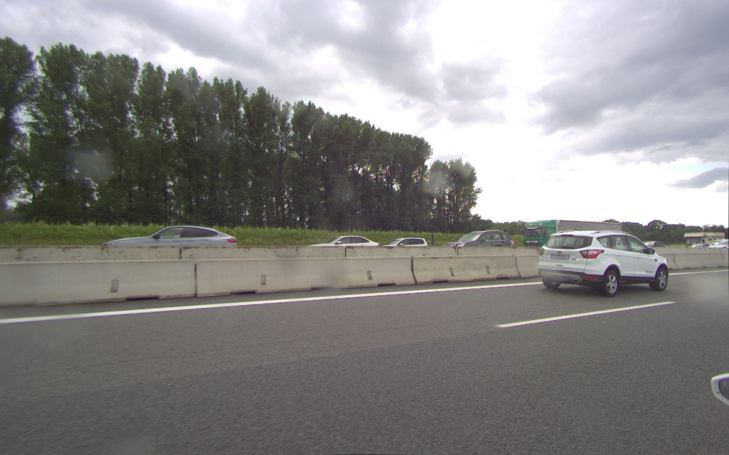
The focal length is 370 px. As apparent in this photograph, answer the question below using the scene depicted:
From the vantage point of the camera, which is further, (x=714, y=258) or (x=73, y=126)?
(x=73, y=126)

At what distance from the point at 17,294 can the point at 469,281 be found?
10435mm

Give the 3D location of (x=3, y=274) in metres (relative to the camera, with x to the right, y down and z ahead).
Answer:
(-6.70, 0.79, 6.89)

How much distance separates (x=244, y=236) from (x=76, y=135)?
244 feet

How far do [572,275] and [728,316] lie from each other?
108 inches

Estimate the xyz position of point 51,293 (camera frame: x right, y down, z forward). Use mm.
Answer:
(-6008, 1153, 7103)

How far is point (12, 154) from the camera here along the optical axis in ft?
222

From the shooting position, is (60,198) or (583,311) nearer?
(583,311)

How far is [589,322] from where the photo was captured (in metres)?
6.34

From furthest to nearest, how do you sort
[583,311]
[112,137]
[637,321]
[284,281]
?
1. [112,137]
2. [284,281]
3. [583,311]
4. [637,321]

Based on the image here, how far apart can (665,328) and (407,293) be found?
495 cm

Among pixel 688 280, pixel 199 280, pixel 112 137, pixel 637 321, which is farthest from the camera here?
pixel 112 137

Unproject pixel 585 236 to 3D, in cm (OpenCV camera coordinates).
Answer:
(553, 15, 948)

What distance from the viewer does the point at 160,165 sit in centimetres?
7772

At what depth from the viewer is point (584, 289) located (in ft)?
32.2

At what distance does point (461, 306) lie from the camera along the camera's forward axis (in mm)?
7382

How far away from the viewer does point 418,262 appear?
11530mm

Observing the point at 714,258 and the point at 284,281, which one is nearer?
the point at 284,281

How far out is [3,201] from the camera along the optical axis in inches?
2690

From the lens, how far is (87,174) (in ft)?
231

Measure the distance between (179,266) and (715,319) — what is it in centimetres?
1064

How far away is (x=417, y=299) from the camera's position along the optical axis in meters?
8.22

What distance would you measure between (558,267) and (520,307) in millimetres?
1931
